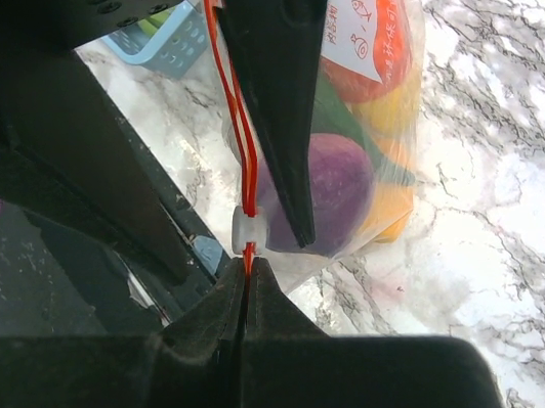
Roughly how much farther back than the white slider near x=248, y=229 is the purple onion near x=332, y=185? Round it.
2 in.

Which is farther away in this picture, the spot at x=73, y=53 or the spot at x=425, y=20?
The spot at x=425, y=20.

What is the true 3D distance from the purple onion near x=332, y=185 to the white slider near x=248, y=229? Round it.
3 in.

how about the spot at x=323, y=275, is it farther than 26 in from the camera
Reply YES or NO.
NO.

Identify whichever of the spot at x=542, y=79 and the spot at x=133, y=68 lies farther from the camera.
The spot at x=133, y=68.

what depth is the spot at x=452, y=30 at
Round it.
13 in.

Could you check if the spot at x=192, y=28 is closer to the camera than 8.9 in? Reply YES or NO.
NO.

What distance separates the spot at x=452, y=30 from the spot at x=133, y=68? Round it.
11 in.

